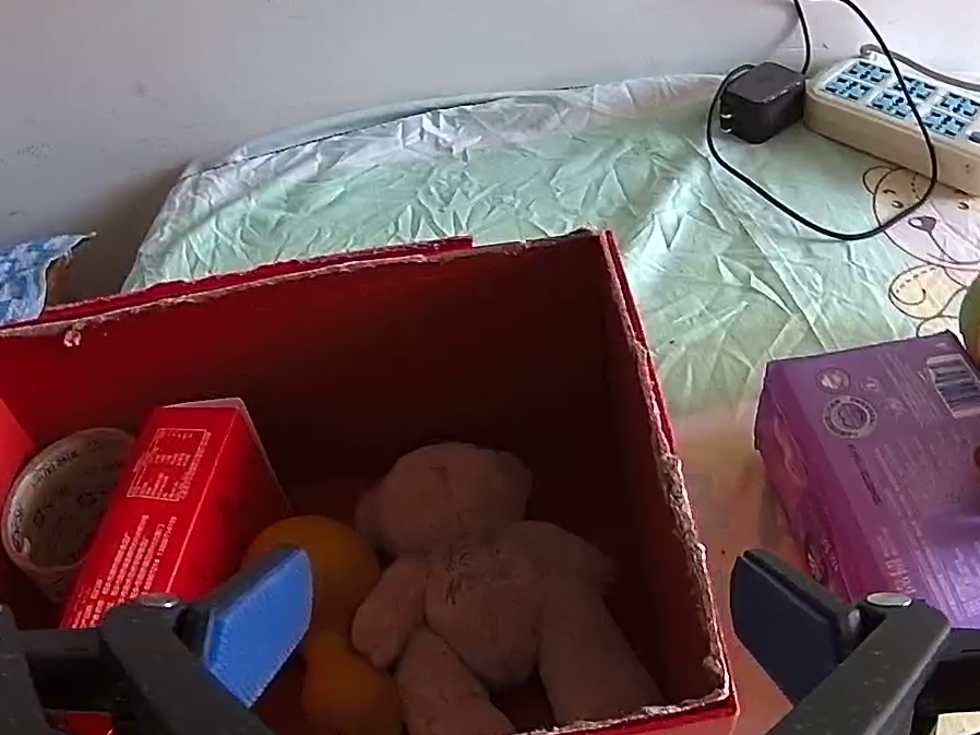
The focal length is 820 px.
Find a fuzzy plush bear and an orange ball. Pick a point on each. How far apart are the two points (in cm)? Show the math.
Fuzzy plush bear: at (490, 595), depth ≈ 29.8 cm
Orange ball: at (345, 566), depth ≈ 30.7 cm
Difference in the image plane ≈ 5.8 cm
Depth difference = 30.7 - 29.8 = 0.9 cm
Total distance = sqrt(difference in the image plane^2 + depth difference^2) = sqrt(5.8^2 + 0.9^2) = 5.9 cm
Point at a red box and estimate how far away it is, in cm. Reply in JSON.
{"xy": [357, 359], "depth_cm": 33.8}
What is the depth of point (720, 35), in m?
0.628
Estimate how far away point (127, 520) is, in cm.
28.1
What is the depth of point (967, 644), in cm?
8.2
